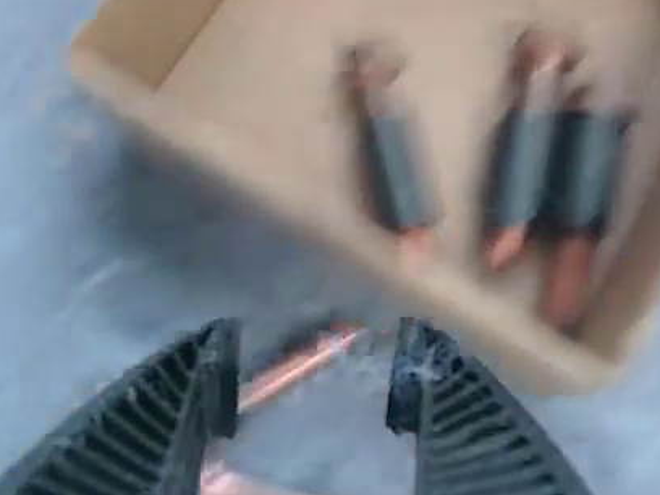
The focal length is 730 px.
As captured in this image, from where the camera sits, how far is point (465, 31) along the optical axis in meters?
0.230

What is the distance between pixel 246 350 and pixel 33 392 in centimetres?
6.5

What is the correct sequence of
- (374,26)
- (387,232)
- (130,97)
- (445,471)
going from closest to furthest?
(445,471) < (130,97) < (387,232) < (374,26)

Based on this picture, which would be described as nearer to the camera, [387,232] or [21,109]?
[387,232]

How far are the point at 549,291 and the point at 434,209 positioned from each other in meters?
0.039

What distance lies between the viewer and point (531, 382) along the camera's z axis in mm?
198

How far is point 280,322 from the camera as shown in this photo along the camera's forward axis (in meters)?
0.216

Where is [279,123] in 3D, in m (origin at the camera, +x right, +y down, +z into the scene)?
(-0.016, -0.039, 0.227)

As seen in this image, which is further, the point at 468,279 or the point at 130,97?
the point at 468,279

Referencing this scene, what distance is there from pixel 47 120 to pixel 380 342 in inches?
5.09

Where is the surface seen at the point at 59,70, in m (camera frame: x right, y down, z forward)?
(-0.091, -0.059, 0.239)

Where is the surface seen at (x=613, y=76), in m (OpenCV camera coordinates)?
(0.086, -0.052, 0.224)

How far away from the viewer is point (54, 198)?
228 mm

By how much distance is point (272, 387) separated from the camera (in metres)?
0.206

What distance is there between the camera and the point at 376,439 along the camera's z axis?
0.208 meters

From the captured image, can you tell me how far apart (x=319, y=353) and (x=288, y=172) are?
56 millimetres

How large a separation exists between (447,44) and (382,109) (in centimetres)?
3.2

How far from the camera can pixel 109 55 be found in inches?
7.69

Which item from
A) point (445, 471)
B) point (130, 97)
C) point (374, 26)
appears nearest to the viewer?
point (445, 471)

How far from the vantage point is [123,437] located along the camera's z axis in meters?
0.097

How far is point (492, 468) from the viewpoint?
9.4 cm

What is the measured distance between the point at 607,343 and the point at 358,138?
0.093m

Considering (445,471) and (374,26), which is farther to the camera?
(374,26)
